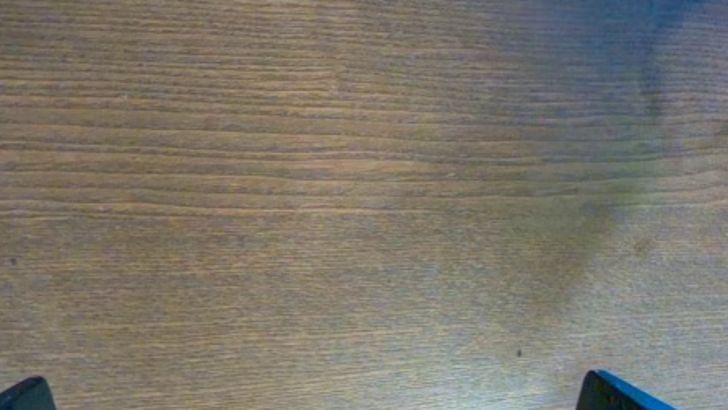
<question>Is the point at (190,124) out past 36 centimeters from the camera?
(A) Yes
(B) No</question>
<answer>B</answer>
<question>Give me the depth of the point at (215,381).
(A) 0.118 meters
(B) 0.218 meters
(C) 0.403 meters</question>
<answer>B</answer>
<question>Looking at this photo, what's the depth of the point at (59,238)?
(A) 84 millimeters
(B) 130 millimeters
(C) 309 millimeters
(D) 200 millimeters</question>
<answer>D</answer>
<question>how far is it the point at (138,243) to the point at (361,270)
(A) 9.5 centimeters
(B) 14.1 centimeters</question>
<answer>A</answer>
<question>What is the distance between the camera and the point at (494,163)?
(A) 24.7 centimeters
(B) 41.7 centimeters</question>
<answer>A</answer>
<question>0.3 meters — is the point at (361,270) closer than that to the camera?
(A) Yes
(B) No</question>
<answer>A</answer>
